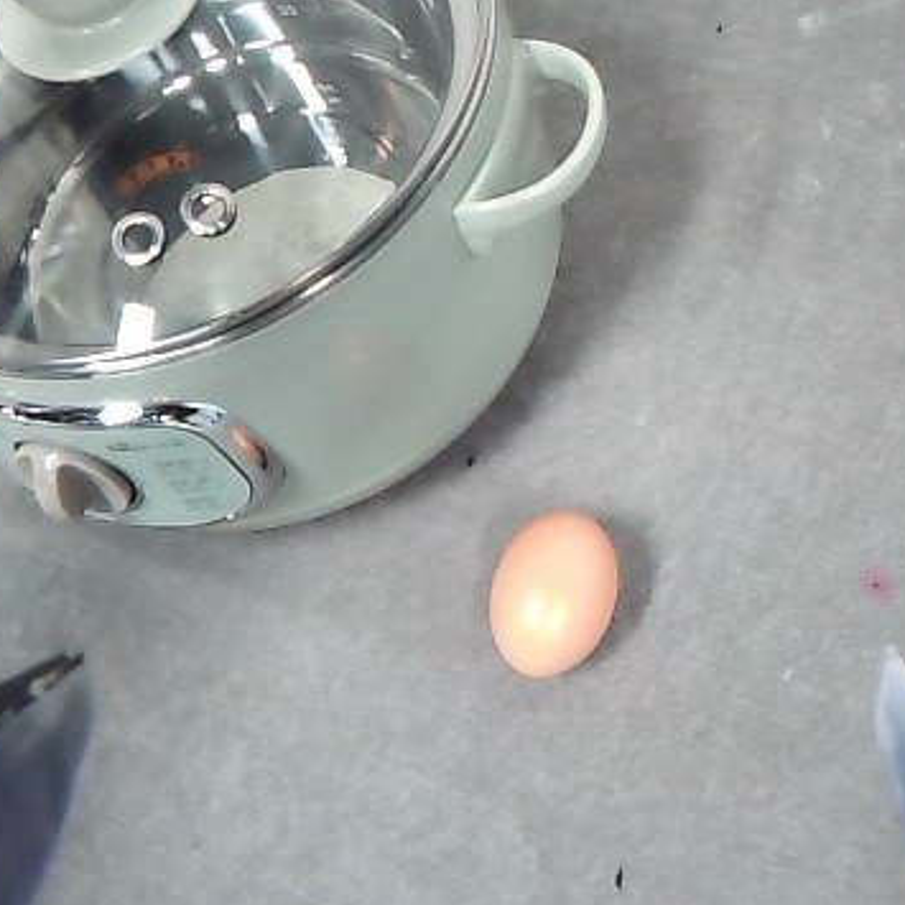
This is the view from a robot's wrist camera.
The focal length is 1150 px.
Which way should I push the lid to get it farther from the egg at pixel (557, 579): left or right, from the camera's view?
A) right
B) left

B

With y measured downward from the top of the image, whose center has the higher y number, the knob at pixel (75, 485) or the lid?
A) the knob
B) the lid

A

In Hebrew reading order, which of the egg at pixel (557, 579) or the lid would be read last?
A) the lid
B) the egg

A

Which direction, right or left, would a camera pan that heads away from the knob?
A) left
B) right

B

Where should a text box go to avoid covering the knob, left or right?
A) right
B) left

A

